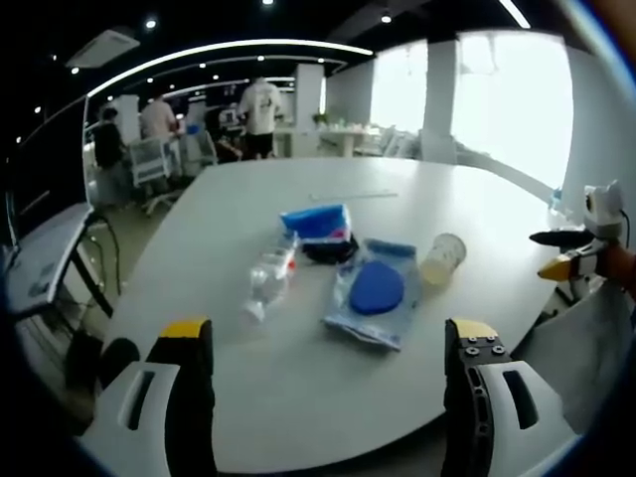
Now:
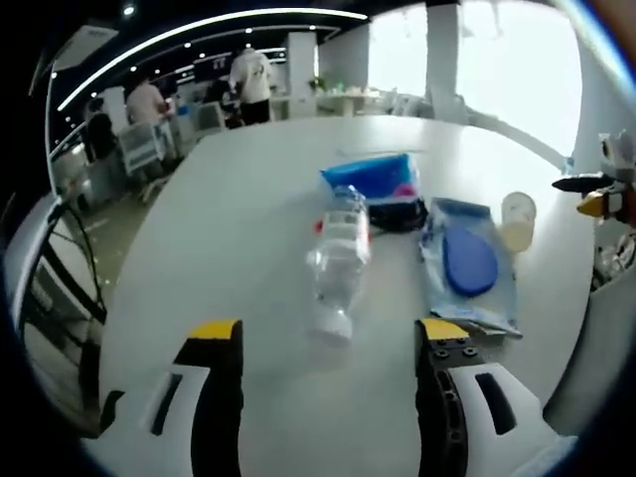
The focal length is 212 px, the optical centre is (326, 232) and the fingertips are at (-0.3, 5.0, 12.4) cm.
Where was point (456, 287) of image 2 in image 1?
[353, 306]
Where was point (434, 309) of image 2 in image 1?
[326, 317]
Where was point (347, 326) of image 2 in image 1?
[261, 312]
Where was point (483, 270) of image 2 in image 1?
[384, 297]
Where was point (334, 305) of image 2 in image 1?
[258, 301]
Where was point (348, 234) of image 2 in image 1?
[275, 261]
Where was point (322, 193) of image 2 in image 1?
[280, 230]
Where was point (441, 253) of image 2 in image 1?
[352, 281]
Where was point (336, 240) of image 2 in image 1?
[266, 265]
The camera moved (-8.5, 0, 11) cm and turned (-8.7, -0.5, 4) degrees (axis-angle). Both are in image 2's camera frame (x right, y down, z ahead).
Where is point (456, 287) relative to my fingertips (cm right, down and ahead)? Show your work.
In image 1: (353, 306)
Lens distortion: too large to triangulate
Depth by eye ≈ 17.6 cm
Right of the camera ≈ 12.9 cm
Down from the camera ≈ 5.5 cm
From the fingertips = (right, down, depth) - fingertips = (12.9, 5.5, 17.6) - (-0.3, 5.0, 12.4) = (13.2, 0.5, 5.2) cm
Between the fingers? no
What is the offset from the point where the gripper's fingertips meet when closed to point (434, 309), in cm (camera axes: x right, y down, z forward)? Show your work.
In image 1: (326, 317)
Lens distortion: too large to triangulate
Depth by eye ≈ 16.0 cm
Right of the camera ≈ 9.6 cm
Down from the camera ≈ 6.8 cm
From the fingertips = (right, down, depth) - fingertips = (9.6, 6.8, 16.0) - (-0.3, 5.0, 12.4) = (9.9, 1.8, 3.6) cm
Between the fingers? no
